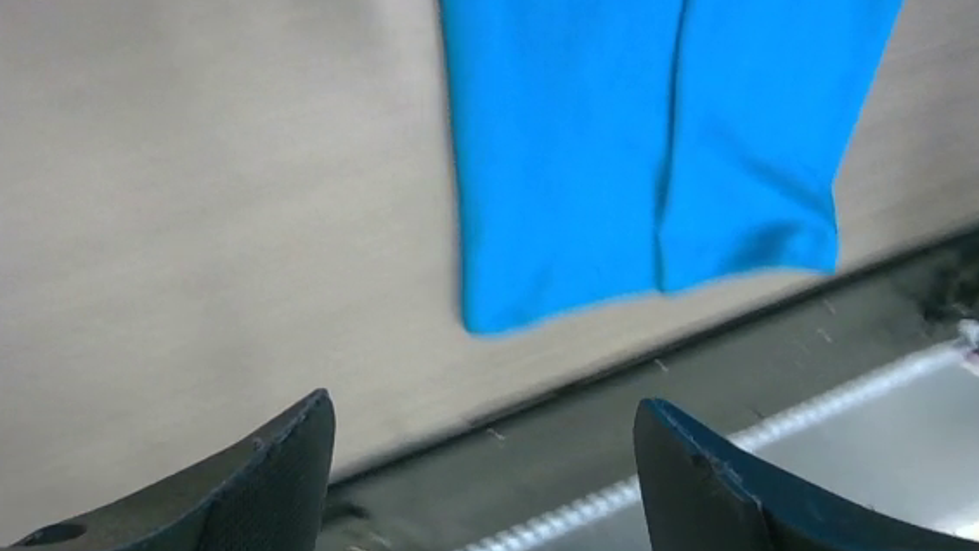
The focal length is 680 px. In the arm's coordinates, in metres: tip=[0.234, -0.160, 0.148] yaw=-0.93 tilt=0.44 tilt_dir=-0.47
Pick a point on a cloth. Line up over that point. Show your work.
Cloth: pixel (662, 61)
Going straight down, the gripper lands at: (344, 149)
Offset right in the picture ≈ 0.130 m
Offset up in the picture ≈ 0.017 m
Picture right, in the arm's axes = (cos(yaw), sin(yaw)) = (cos(-0.93), sin(-0.93)) = (0.598, -0.802)
Picture up, in the arm's axes = (-sin(yaw), cos(yaw)) = (0.802, 0.598)
Move = offset right * picture right + offset up * picture up = 0.130 * (0.598, -0.802) + 0.017 * (0.802, 0.598) = (0.091, -0.094) m
New position = tip + move = (0.234, -0.160) + (0.091, -0.094) = (0.325, -0.254) m
Distance to move = sqrt(0.091^2 + (-0.094)^2) = 0.131 m
Lined up before the move (within 0.02 m)? 0.131 >= 0.02, so no
